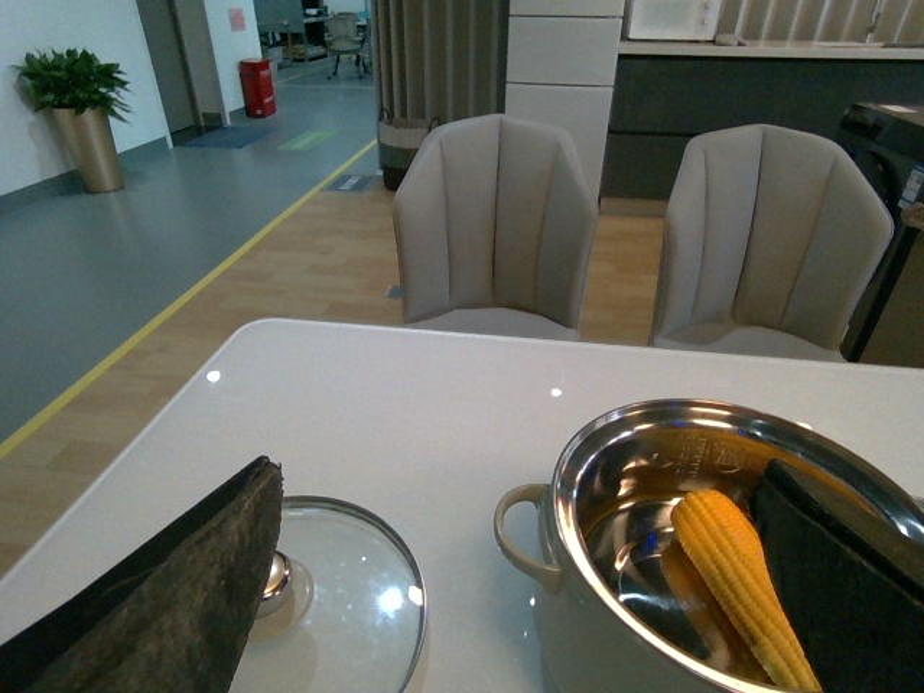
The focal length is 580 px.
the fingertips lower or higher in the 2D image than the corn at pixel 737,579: higher
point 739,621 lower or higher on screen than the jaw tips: lower
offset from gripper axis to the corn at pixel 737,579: 18.2 centimeters right, 26.1 centimeters down
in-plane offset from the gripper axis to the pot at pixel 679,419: 16.4 centimeters right, 20.0 centimeters down
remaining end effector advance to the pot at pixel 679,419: 28.8 centimeters
